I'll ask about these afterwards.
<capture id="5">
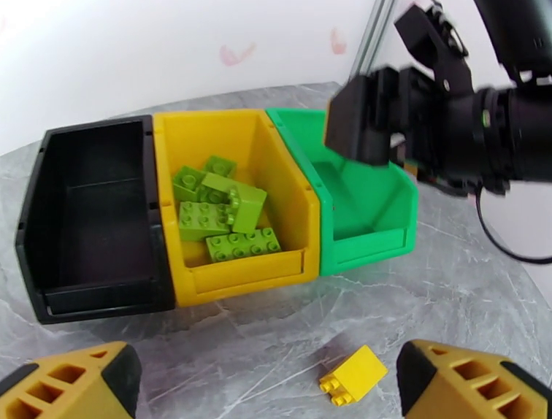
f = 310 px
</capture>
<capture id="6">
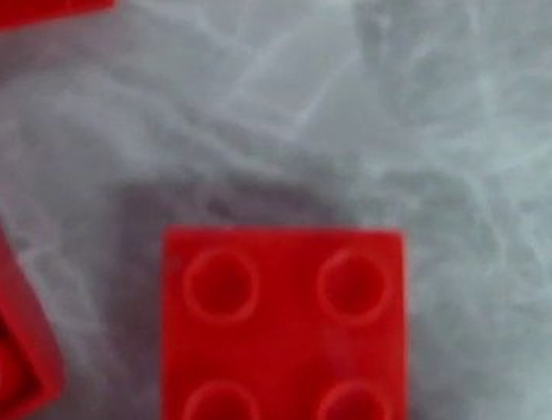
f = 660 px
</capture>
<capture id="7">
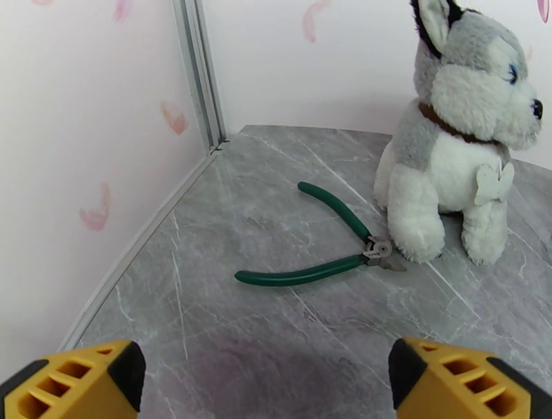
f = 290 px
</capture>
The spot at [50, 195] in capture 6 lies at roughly 0.10 metres from the camera.
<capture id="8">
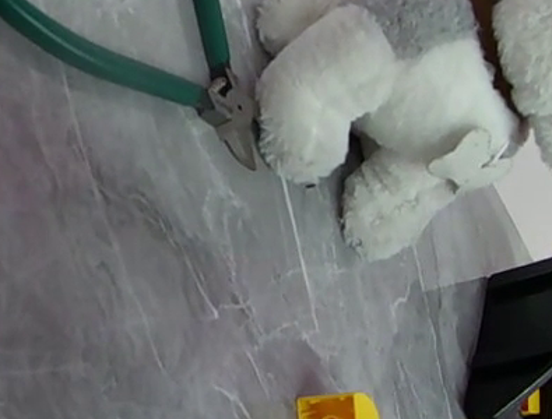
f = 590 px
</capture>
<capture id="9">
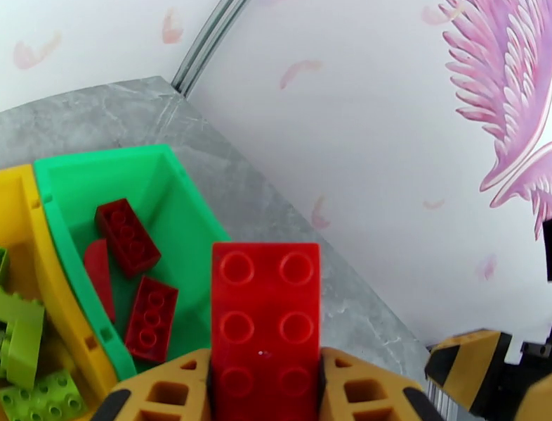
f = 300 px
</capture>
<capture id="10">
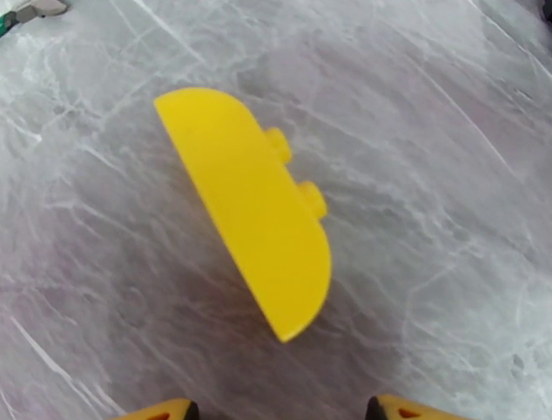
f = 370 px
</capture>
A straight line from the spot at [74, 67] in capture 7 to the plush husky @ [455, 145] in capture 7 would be 0.38 metres long.
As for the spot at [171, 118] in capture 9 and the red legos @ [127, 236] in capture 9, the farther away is the spot at [171, 118] in capture 9.
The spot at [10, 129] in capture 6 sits 0.10 metres from the camera.
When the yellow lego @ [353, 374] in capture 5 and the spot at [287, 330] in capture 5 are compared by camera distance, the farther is the spot at [287, 330] in capture 5.
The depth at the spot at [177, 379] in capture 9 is 0.07 metres.
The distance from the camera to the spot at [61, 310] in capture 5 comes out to 0.18 metres.
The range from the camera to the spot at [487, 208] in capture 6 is 0.11 metres.
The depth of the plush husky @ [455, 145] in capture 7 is 0.18 metres.
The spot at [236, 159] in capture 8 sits 0.27 metres from the camera.
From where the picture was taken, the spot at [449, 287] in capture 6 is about 0.10 metres away.
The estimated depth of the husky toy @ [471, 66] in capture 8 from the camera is 0.24 metres.
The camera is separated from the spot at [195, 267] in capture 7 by 0.26 metres.
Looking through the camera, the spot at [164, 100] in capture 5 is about 0.43 metres away.
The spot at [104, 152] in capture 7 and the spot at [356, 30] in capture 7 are 0.38 metres apart.
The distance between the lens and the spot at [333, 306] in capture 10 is 0.10 metres.
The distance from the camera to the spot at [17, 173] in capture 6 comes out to 0.10 metres.
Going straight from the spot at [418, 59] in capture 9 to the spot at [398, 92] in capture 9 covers 0.06 metres.
